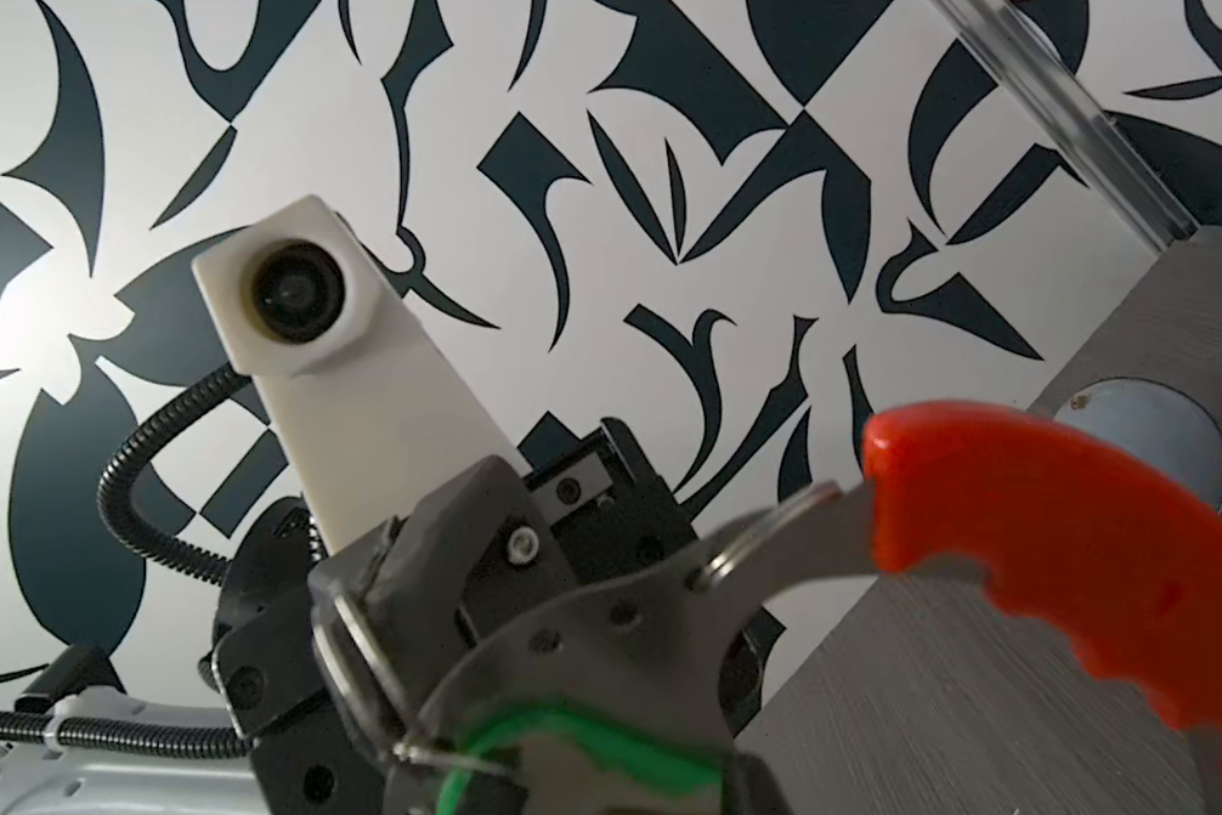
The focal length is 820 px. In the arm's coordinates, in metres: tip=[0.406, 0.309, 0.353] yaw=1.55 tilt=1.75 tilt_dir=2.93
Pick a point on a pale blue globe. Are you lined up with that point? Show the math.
Pale blue globe: at (1144, 428)
Spot straight below the gripper: below the picture
Offset right in the picture ≈ 0.143 m
Offset up in the picture ≈ 0.332 m
Picture right, in the arm's axes = (cos(yaw), sin(yaw)) = (cos(1.55), sin(1.55)) = (0.021, 1.000)
Picture up, in the arm's axes = (-sin(yaw), cos(yaw)) = (-1.000, 0.021)
Move = offset right × picture right + offset up × picture up = 0.143 × (0.021, 1.000) + 0.332 × (-1.000, 0.021) = (-0.329, 0.150) m
Goal = tip + move = (0.406, 0.309) + (-0.329, 0.150) = (0.077, 0.459) m
Distance to move = √((-0.329)² + 0.150²) = 0.362 m
Lined up (within 0.02 m)? 0.362 ≥ 0.02, so no
